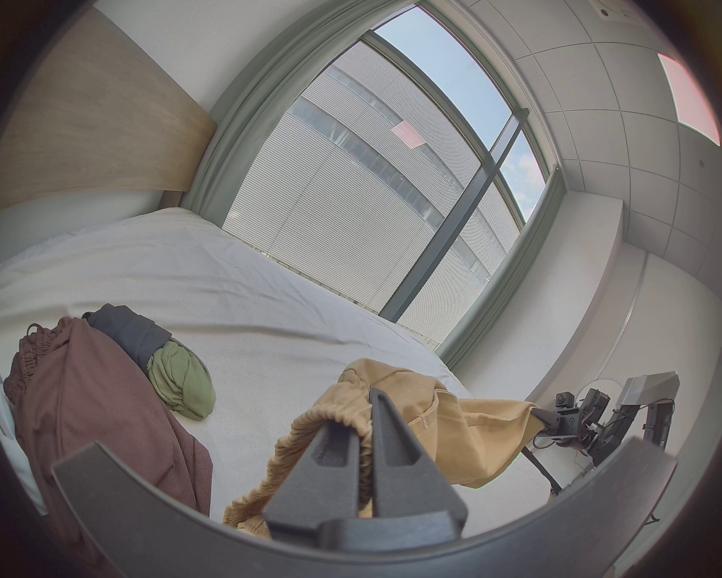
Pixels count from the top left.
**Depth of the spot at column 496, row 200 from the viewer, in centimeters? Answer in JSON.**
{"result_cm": 150.6}

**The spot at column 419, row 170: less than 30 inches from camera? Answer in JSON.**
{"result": false}

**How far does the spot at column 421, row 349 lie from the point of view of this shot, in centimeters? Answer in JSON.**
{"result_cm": 134.9}

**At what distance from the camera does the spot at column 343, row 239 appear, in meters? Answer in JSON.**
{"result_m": 1.289}

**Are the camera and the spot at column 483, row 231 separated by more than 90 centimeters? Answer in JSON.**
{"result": true}

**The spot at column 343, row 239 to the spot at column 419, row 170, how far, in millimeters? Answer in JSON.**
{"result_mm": 765}

